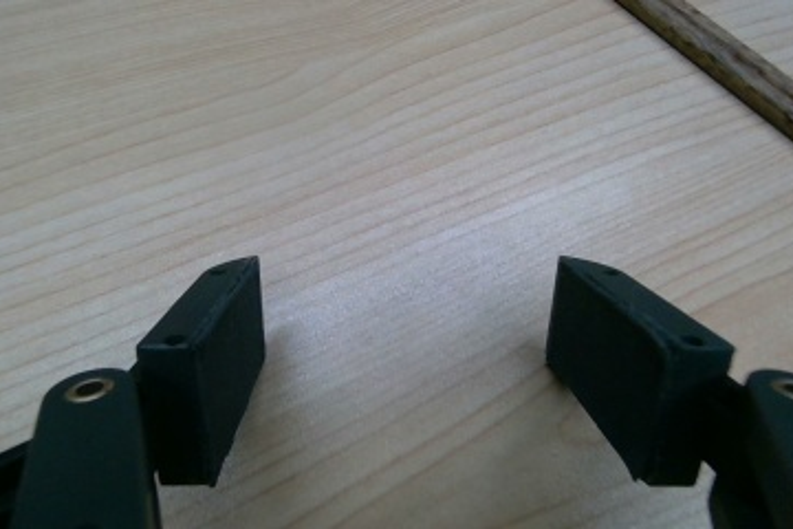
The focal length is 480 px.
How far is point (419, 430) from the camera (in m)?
0.099
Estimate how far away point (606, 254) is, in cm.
12.0
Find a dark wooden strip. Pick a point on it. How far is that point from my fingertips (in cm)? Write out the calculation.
Where the fingertips would meet: pixel (400, 296), depth ≈ 11.4 cm
Dark wooden strip: pixel (728, 71), depth ≈ 14.6 cm
Ahead = object depth - fingertip depth = 14.6 - 11.4 = 3.2 cm
Right of the fingertips ≈ 10.4 cm
Down from the fingertips ≈ -6.7 cm
Straight-line distance = sqrt(ahead^2 + right^2 + down^2) = sqrt(3.2^2 + 10.4^2 + (-6.7)^2) = 12.8 cm
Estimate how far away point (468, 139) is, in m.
0.139
